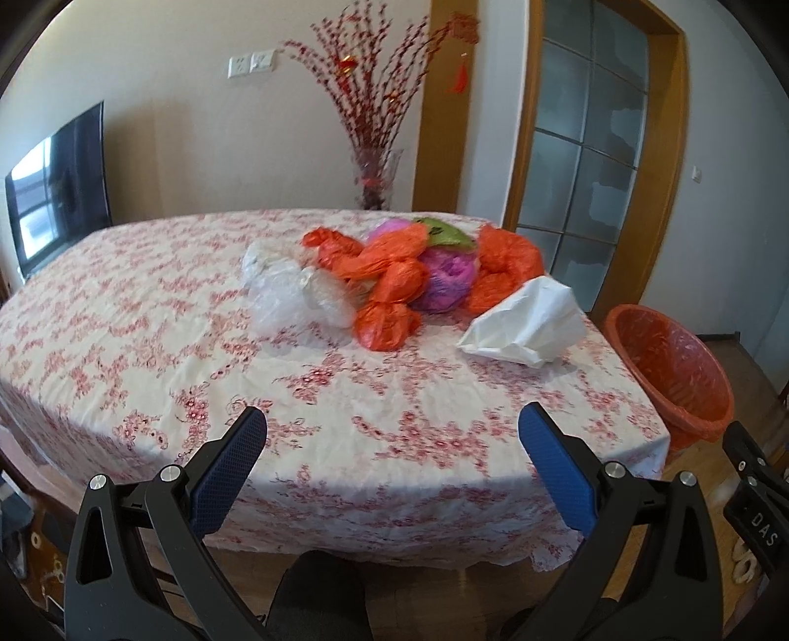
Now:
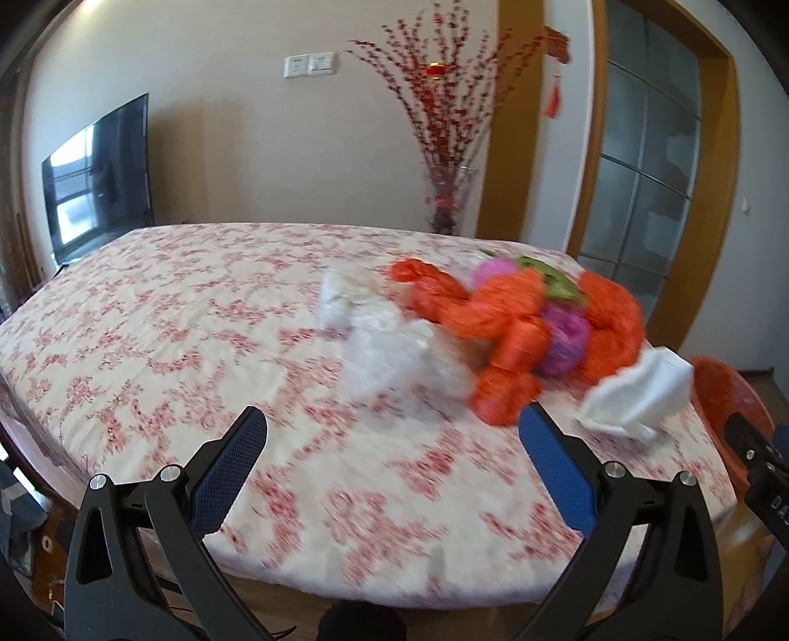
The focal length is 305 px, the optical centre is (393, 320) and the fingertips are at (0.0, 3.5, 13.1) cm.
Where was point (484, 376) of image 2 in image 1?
[364, 310]
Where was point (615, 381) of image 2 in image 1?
[494, 309]
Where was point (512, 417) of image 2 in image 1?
[390, 343]
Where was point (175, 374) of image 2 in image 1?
[129, 334]
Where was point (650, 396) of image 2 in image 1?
[533, 321]
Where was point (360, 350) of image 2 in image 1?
[257, 291]
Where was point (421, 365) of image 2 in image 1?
[303, 299]
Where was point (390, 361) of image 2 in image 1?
[279, 297]
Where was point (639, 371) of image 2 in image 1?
[517, 298]
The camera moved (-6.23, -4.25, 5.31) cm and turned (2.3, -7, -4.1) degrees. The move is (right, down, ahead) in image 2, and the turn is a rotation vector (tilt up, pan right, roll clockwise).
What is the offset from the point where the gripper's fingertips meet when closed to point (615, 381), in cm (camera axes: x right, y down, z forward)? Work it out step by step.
Same point in image 1: (494, 309)
Lens distortion: too large to triangulate
Depth by eye ~ 20.1 cm
Right of the camera ~ 18.5 cm
Down from the camera ~ 5.1 cm
Offset = (right, down, depth) - fingertips = (18.5, 5.1, 20.1) - (0.0, 3.5, 13.1) = (18.5, 1.6, 7.0) cm
Between the fingers? no
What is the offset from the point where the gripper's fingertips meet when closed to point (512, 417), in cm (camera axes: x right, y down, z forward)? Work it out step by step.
Same point in image 1: (390, 343)
Lens distortion: too large to triangulate
Depth by eye ~ 21.0 cm
Right of the camera ~ 9.0 cm
Down from the camera ~ 7.4 cm
Offset = (right, down, depth) - fingertips = (9.0, 7.4, 21.0) - (0.0, 3.5, 13.1) = (9.0, 3.9, 7.9) cm
Between the fingers? no
